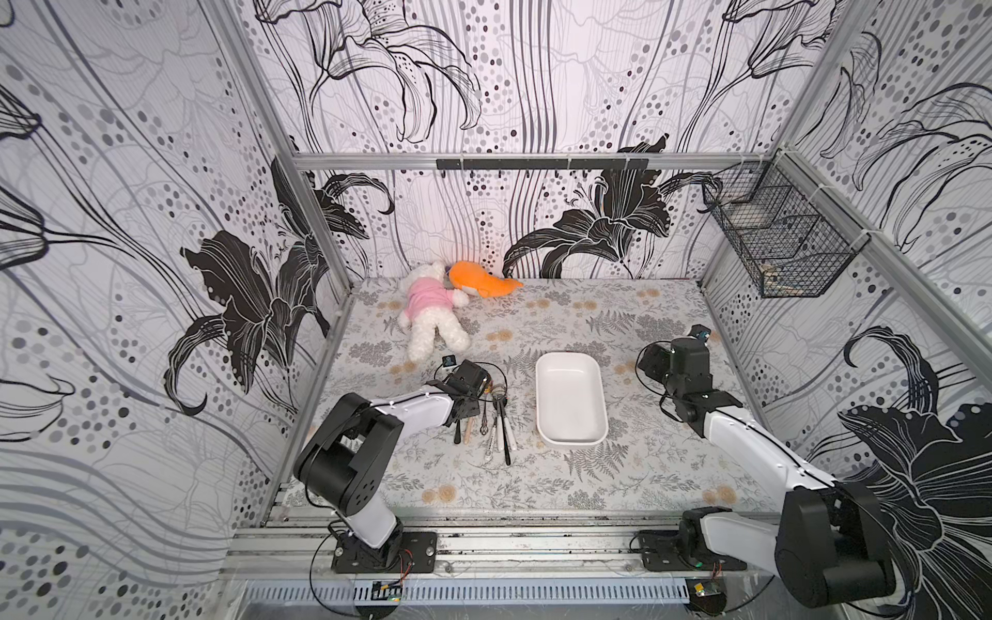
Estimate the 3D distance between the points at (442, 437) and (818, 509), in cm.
71.1
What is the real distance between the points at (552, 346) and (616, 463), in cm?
35.3
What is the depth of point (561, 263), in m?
1.233
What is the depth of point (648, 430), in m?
0.915
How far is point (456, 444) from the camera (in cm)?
90.2
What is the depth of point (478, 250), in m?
1.189
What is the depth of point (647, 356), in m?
0.815
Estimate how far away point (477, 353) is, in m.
1.067
